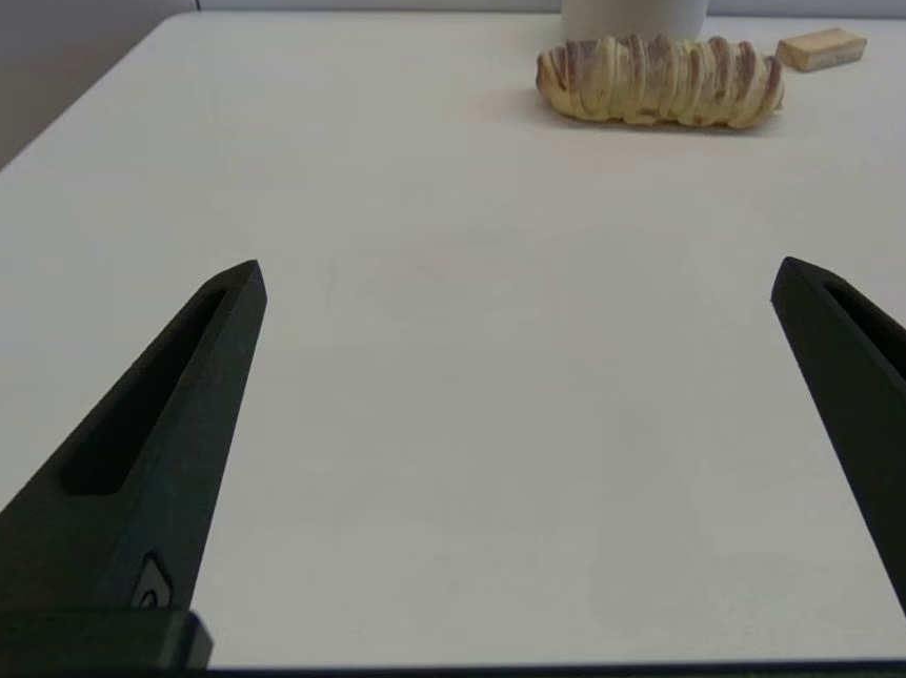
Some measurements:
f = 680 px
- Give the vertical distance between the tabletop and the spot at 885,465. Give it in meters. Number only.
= 0.120
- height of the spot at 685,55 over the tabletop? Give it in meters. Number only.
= 0.040
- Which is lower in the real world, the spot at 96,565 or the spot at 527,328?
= spot at 527,328
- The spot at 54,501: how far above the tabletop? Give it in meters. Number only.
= 0.133
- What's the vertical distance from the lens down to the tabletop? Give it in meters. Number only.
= 0.196
